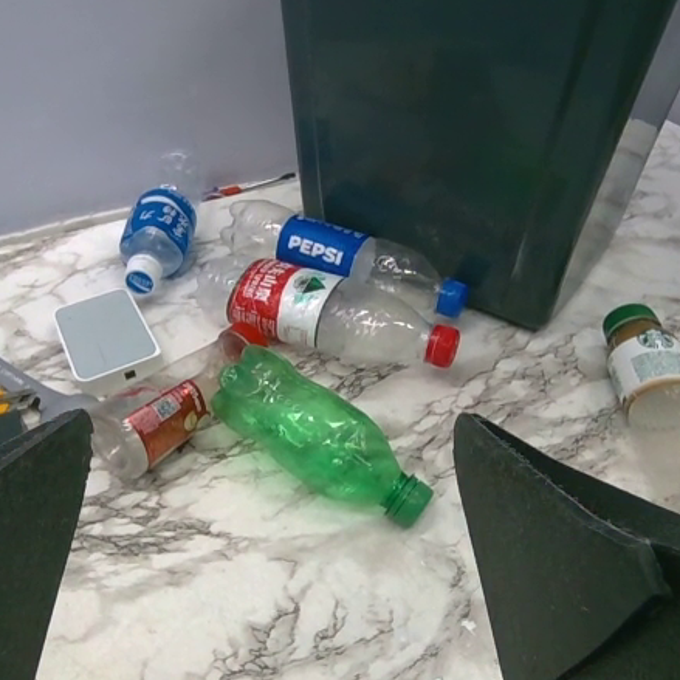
Q1. Which gripper side, left or right, should face away from the Pepsi bottle at (341, 253) for a sideways push, as the camera sees it?
A1. Left.

Q2. Which way, left or right, would I slide the gripper in a photo edit to move it toward the Pepsi bottle at (341, 253)?
A2. Right.

